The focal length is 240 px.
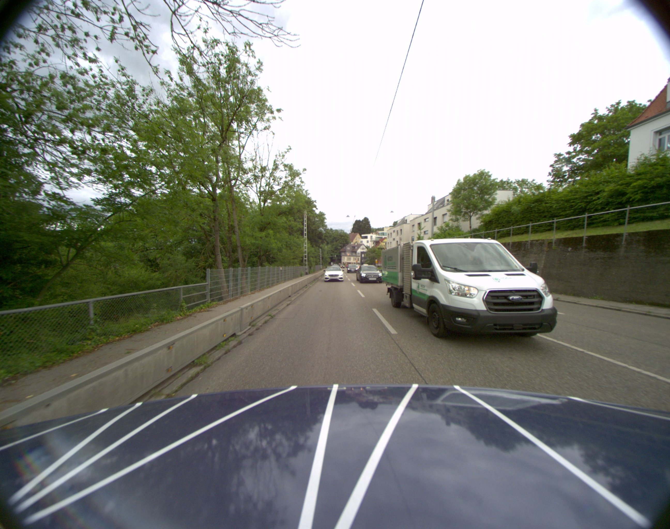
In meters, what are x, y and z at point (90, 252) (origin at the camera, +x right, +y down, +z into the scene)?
(-5.11, -0.31, 4.89)

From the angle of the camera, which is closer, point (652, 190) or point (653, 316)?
point (653, 316)

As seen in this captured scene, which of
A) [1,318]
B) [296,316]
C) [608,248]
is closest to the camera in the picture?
[1,318]

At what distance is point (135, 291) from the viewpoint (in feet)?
62.9

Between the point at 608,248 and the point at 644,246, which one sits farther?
the point at 608,248

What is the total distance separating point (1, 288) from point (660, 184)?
838 inches

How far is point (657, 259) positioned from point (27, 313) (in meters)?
18.5

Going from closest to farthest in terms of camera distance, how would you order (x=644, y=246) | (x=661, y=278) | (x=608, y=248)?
1. (x=661, y=278)
2. (x=644, y=246)
3. (x=608, y=248)

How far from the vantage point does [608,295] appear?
10.2 metres

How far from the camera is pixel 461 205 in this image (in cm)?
2710

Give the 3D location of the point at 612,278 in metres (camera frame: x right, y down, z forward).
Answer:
(11.86, 0.47, 10.12)

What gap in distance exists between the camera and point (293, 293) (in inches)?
460

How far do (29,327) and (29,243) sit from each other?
61.8 inches

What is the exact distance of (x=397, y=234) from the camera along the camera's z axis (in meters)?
64.8

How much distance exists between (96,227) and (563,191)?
24.3 meters

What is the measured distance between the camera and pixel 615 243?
33.6ft

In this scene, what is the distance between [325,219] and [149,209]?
126 ft

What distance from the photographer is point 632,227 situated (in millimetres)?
11357

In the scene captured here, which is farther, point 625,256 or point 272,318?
point 625,256

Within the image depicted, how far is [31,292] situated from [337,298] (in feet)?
30.5

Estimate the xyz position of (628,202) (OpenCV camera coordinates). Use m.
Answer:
(14.30, -3.14, 11.50)

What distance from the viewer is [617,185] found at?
12540mm

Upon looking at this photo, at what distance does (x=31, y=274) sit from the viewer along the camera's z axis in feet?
15.7
